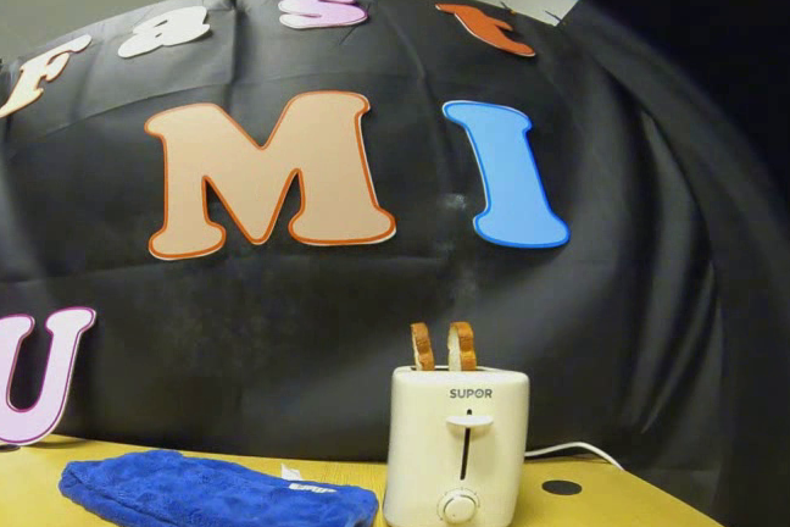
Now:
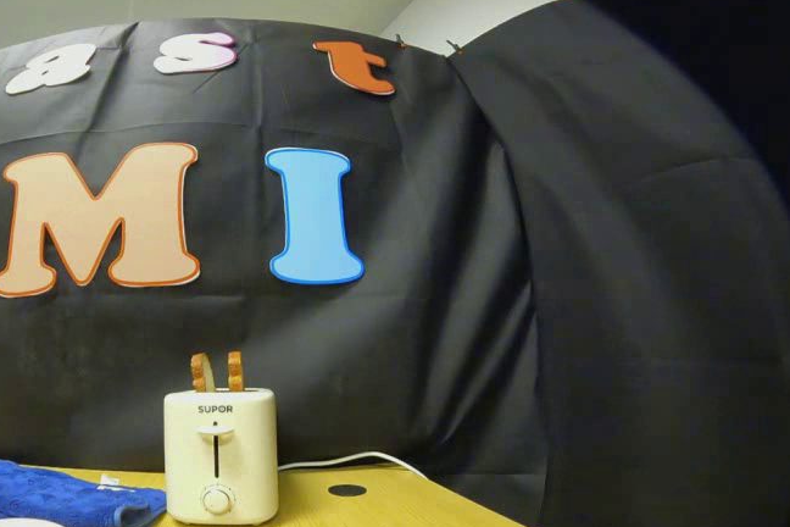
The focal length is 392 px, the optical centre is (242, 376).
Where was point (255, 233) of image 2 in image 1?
[450, 189]
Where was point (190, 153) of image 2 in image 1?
[360, 101]
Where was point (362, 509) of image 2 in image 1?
[587, 511]
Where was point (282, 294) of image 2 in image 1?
[485, 258]
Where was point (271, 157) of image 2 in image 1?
[448, 110]
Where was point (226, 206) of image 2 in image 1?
[410, 160]
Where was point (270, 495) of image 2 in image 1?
[512, 499]
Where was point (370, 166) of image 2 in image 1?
[548, 124]
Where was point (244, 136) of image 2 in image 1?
[412, 87]
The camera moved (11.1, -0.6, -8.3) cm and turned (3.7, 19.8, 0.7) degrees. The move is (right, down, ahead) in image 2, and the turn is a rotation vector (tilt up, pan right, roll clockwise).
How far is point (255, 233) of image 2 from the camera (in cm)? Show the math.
Same point in image 1: (450, 189)
Lens distortion: too large to triangulate
Depth by eye ≈ 67.1 cm
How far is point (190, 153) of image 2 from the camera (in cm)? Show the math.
Same point in image 1: (360, 101)
Lens distortion: too large to triangulate
Depth by eye ≈ 65.2 cm
